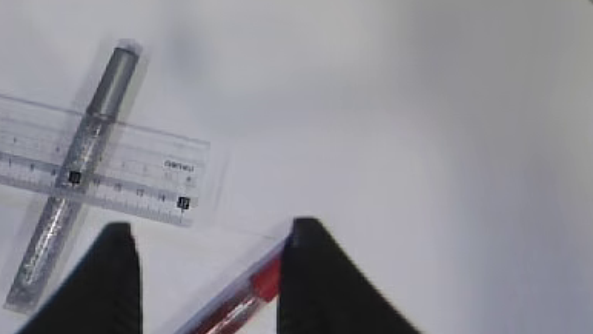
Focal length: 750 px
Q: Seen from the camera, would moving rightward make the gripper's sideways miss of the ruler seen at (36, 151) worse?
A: Yes
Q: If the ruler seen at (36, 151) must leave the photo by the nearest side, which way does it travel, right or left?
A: Left
